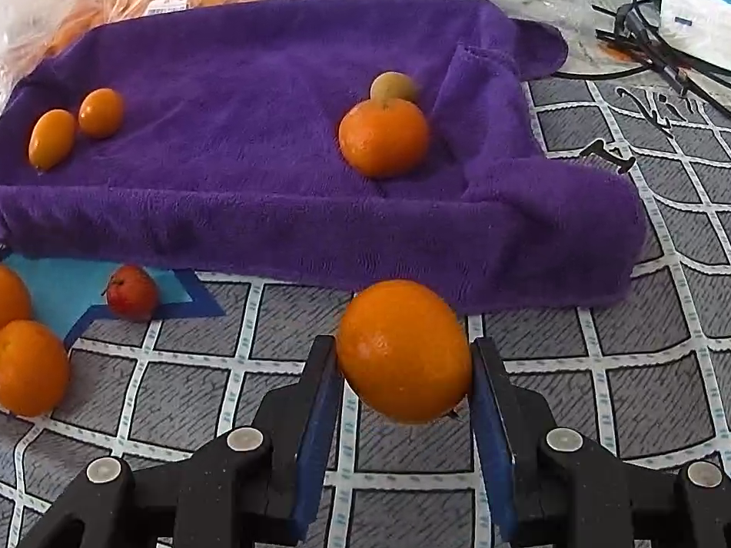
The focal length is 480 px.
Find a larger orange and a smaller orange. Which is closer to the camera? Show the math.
Larger orange: pixel (401, 346), depth: about 10.0 cm
Smaller orange: pixel (25, 360), depth: about 13.0 cm
Comparison: 10.0 < 13.0
Closer to the camera: larger orange
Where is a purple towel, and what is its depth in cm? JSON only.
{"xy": [222, 173], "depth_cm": 22.5}
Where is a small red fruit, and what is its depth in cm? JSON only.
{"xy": [132, 294], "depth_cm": 16.4}
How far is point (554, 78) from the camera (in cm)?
28.4
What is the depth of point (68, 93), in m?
0.284
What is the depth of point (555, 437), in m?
0.075
